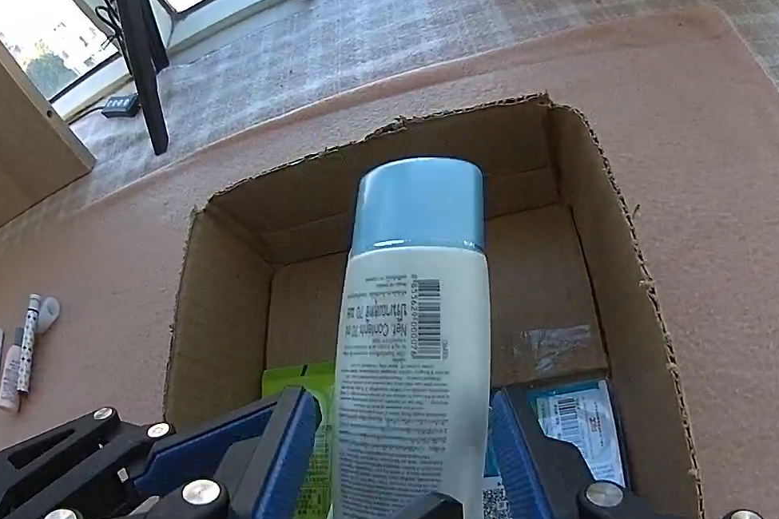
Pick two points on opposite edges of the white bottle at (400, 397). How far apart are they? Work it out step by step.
Physical size ≈ 3.8 cm
Endpoints: (334, 394), (488, 403)
Apparent size = √((488 − 334)² + (403 − 394)²) = 154 px
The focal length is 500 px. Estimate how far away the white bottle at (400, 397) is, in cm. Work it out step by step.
Distance = focal length × physical size ÷ apparent size = 500 × 3.8 ÷ 154 = 12.3 cm
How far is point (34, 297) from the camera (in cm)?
32.5
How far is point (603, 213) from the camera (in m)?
0.161
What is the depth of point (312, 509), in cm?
17.9
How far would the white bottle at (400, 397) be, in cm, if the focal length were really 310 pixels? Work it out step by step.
Distance = focal length × physical size ÷ apparent size = 310 × 3.8 ÷ 154 = 7.6 cm
